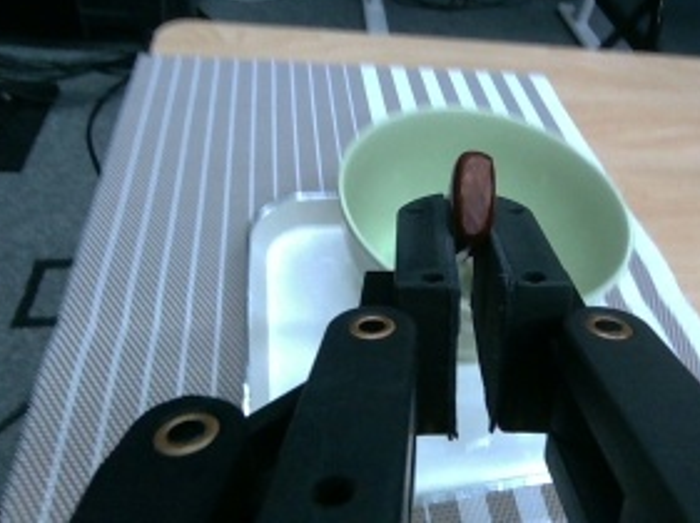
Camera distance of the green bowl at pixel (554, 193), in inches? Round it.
10 inches

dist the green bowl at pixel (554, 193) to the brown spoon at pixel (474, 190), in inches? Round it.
7 inches

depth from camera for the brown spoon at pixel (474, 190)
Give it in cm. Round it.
10 centimetres

